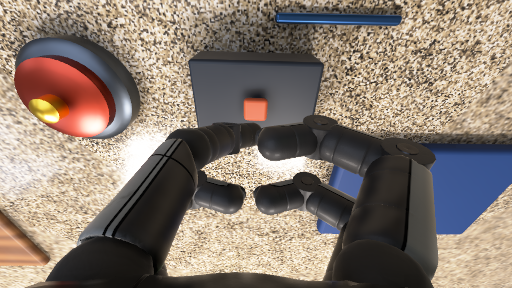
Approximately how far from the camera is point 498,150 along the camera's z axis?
284mm

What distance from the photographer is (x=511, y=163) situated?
0.292 meters

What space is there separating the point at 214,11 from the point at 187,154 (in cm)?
19.8

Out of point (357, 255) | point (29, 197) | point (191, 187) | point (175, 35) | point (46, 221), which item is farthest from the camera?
point (46, 221)

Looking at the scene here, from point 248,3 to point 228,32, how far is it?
0.112 feet

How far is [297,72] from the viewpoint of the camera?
19.5 centimetres

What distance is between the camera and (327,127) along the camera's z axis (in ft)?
0.291

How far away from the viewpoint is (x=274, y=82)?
0.200m

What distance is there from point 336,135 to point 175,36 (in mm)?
216

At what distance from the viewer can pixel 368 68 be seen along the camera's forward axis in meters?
0.242

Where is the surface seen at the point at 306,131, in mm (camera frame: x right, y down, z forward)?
(22, -5, 88)

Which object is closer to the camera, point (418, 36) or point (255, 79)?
point (255, 79)

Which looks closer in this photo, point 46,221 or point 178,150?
point 178,150

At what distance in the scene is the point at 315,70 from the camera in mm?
194

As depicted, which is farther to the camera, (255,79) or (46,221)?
(46,221)

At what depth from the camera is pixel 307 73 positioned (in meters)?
0.196

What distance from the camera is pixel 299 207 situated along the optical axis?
0.112 m

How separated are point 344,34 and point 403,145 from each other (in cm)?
19.3

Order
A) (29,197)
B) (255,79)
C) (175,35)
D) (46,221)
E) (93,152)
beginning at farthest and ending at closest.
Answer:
(46,221)
(29,197)
(93,152)
(175,35)
(255,79)

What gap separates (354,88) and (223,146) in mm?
223

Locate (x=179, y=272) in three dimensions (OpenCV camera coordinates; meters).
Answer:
(-0.194, 0.326, 0.517)

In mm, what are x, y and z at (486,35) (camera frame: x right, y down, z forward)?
(253, -119, 223)

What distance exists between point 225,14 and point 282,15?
0.193 feet
